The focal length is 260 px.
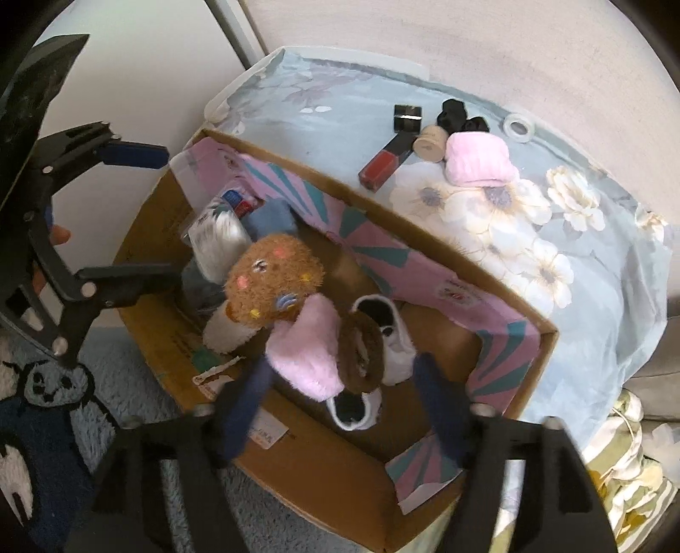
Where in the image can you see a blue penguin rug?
(47, 409)

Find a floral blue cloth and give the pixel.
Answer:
(574,238)

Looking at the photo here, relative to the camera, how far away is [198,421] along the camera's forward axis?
0.07 m

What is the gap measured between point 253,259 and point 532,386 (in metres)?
0.20

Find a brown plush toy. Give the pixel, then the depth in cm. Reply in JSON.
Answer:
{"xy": [272, 277], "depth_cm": 17.4}

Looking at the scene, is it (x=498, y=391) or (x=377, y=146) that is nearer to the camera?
(x=498, y=391)

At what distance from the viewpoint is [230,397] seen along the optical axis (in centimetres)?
7.8

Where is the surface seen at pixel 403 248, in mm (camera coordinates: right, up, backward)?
(43, 24, -158)

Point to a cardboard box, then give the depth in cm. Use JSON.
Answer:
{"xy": [298, 464], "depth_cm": 15.9}

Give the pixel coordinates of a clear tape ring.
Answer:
(519, 126)

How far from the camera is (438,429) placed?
7.7 centimetres

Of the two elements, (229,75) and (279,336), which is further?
(229,75)

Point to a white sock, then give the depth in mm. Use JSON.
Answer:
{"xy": [395, 340], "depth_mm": 185}

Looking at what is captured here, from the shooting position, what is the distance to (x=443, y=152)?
23.3 centimetres

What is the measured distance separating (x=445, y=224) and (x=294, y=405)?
22.9cm

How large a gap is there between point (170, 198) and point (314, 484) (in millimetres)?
277

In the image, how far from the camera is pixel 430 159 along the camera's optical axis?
0.25 meters

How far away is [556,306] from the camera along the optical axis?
0.20 metres

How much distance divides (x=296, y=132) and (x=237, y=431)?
1.107ft

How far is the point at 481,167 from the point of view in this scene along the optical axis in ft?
0.71

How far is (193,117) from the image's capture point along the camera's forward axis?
12.09 inches

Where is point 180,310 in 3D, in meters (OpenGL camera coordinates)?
(-0.181, -0.027, -0.267)
